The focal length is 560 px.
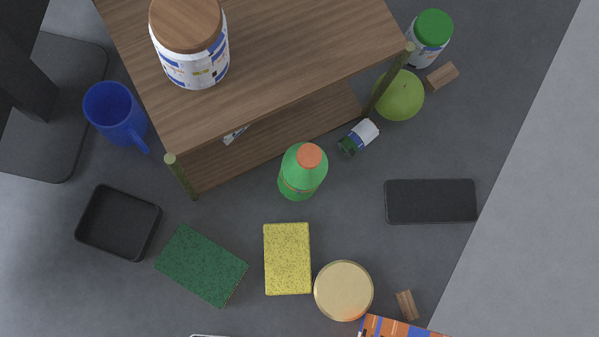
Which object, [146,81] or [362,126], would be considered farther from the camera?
[362,126]

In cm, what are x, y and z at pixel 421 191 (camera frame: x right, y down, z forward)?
(18.4, 3.5, 84.0)

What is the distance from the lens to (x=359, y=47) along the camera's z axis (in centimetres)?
60.5

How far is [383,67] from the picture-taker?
88.4 cm

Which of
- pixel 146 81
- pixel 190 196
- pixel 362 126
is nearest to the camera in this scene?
pixel 146 81

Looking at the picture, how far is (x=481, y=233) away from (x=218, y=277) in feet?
4.154

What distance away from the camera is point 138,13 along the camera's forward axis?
1.938ft

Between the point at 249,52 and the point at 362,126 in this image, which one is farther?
the point at 362,126

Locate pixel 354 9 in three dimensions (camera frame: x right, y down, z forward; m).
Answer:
(0.061, -0.175, 0.613)

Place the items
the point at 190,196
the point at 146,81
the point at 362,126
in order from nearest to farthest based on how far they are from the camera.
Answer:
the point at 146,81 → the point at 190,196 → the point at 362,126

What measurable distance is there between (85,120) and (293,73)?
1.250 ft

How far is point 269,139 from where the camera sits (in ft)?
2.724

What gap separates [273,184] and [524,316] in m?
1.283

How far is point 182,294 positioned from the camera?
788mm

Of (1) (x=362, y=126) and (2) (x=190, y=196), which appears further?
(1) (x=362, y=126)

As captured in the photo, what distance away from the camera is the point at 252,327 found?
78.7cm

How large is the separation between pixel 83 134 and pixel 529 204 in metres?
1.502

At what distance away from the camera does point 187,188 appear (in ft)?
2.326

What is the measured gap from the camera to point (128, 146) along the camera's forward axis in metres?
0.823

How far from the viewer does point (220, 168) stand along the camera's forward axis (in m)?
0.815

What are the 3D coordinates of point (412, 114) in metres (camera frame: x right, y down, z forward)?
(0.168, -0.081, 0.823)

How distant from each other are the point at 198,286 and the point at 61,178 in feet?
0.836

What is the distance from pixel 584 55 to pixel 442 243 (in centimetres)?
148.1
